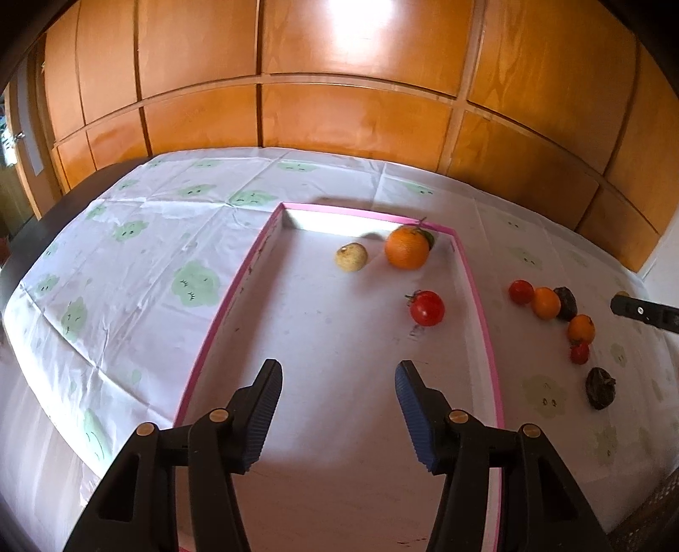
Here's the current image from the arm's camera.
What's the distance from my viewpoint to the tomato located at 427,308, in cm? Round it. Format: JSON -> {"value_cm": 19}
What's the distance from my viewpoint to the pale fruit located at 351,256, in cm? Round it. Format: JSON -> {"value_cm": 22}
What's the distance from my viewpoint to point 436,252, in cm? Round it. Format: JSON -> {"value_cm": 27}
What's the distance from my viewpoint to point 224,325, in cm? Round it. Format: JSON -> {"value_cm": 17}
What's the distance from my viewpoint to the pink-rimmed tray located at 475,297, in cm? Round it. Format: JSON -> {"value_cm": 19}
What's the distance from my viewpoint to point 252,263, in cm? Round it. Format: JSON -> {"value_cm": 21}
